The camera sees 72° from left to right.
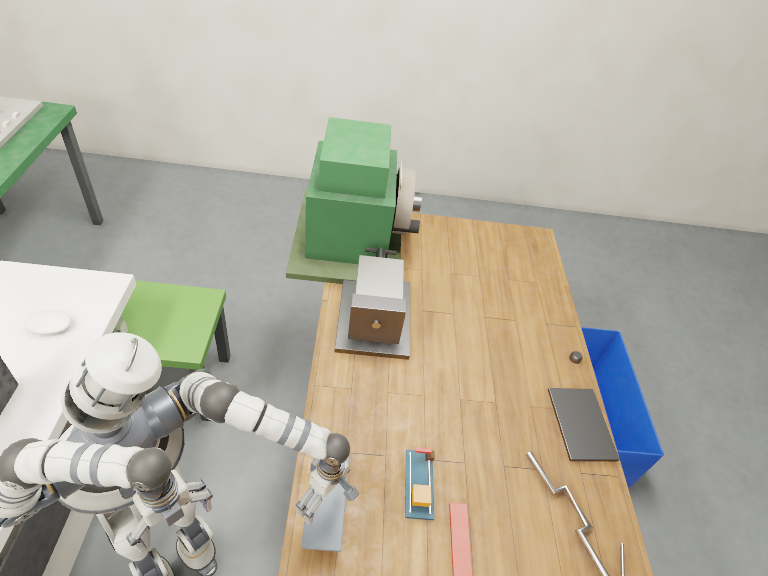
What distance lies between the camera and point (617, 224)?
158.23 inches

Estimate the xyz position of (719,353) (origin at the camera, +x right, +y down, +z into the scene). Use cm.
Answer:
(202.8, 39.6, 321.2)

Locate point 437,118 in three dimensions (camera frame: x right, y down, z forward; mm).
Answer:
(359, -1139, 3571)

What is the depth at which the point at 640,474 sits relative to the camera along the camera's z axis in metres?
2.412

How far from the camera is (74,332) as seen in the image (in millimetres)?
1890

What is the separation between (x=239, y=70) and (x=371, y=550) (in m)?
3.007

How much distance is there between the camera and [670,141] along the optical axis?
3632mm

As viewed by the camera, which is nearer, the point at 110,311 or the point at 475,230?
the point at 110,311

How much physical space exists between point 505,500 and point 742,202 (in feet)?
11.780

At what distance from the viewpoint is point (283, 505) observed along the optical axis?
228.5 cm

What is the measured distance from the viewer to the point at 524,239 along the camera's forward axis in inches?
93.90

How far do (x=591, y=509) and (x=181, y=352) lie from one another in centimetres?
161.4

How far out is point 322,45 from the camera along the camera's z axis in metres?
3.254

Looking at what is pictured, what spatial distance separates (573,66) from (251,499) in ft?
9.981

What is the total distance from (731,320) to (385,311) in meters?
2.814

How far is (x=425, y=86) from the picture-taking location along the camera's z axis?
341.6cm

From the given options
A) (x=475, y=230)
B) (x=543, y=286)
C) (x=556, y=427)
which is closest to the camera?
(x=556, y=427)

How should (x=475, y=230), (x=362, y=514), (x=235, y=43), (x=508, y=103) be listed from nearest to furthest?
(x=362, y=514) < (x=475, y=230) < (x=235, y=43) < (x=508, y=103)

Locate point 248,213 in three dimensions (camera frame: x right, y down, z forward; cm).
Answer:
(-91.8, -50.5, 360.1)

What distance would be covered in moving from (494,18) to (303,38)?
114.3 cm

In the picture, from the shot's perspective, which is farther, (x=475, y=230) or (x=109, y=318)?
(x=475, y=230)

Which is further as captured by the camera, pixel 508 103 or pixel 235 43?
pixel 508 103

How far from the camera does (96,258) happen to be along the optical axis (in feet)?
10.340
